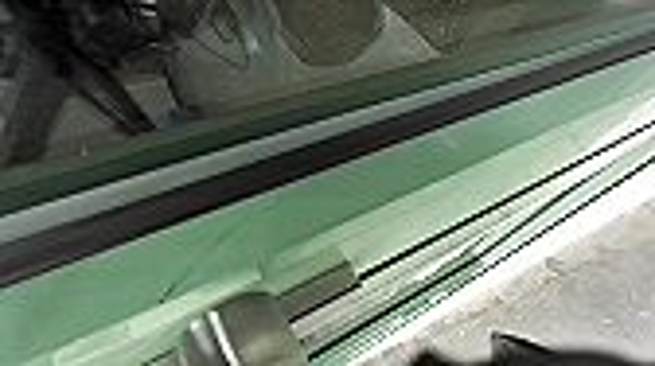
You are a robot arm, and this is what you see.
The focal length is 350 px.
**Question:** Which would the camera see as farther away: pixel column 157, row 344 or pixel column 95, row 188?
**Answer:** pixel column 157, row 344

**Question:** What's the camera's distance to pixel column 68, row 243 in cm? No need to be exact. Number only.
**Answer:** 11

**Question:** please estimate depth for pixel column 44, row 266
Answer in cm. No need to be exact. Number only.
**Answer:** 11

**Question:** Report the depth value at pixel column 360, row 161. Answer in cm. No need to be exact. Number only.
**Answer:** 15

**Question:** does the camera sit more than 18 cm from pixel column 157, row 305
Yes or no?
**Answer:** no

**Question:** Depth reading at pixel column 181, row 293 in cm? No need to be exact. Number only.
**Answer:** 14

